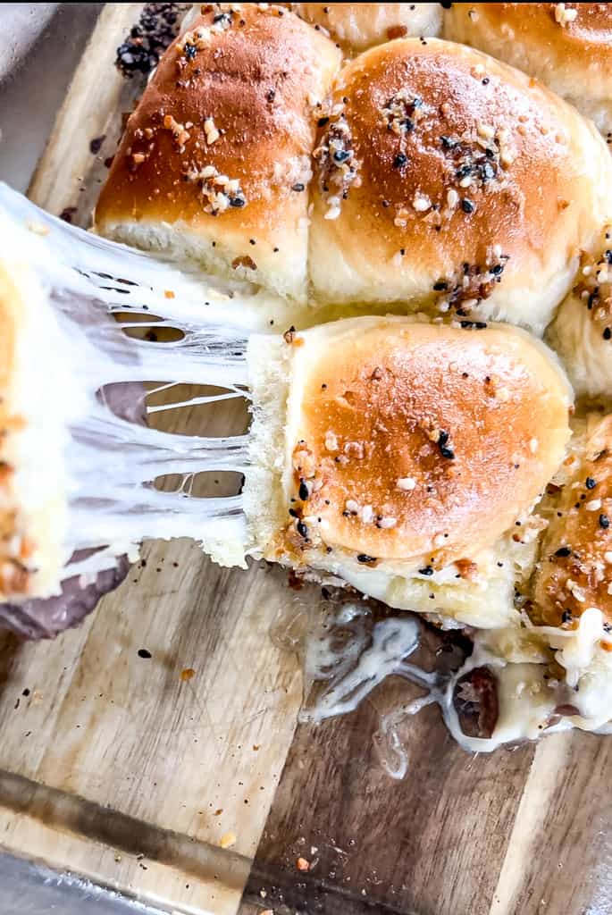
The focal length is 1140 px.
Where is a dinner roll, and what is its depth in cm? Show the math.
Pixel: (406, 459)
Edge pixels: (255, 415), (540, 492)
Size in the image = √((540 - 255)² + (492 - 415)²) = 295 px
Physical size ≈ 6.0 cm
Depth = focal length × physical size / size in the image = 1140 × 6.0 / 295 = 23.2 cm
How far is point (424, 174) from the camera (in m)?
0.230
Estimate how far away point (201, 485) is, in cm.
26.7
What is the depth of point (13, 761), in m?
0.263
